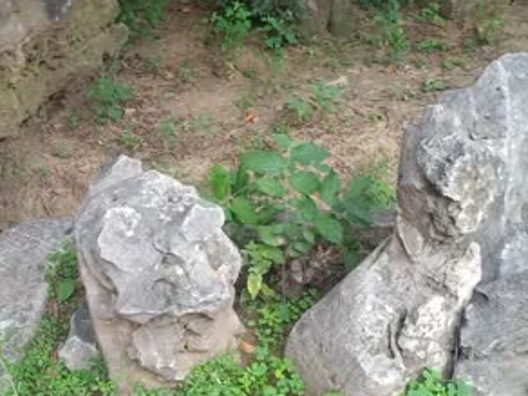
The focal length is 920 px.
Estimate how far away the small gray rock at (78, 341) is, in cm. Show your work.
Edge pixels: (88, 309), (65, 366)
Physical size ≈ 15.5 cm
Apparent size = √((88 - 65)² + (366 - 309)²) = 61 px
Depth = focal length · physical size / apparent size = 920 · 15.5 / 61 = 233.8 cm
